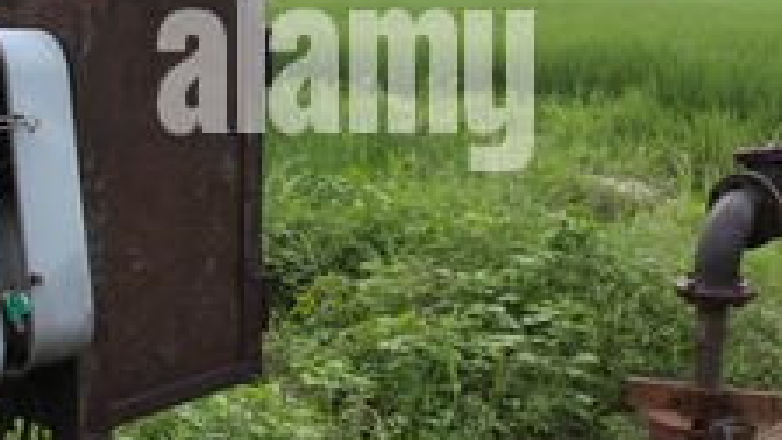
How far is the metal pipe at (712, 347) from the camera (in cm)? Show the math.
Endpoints: (713, 305), (705, 390)
Physical size ≈ 16.6 cm
Size in the image = sqrt((713 - 705)^2 + (390 - 305)^2) = 85 px
Focal length ≈ 1240 px
Depth = focal length * physical size / size in the image = 1240 * 16.6 / 85 = 242.2 cm
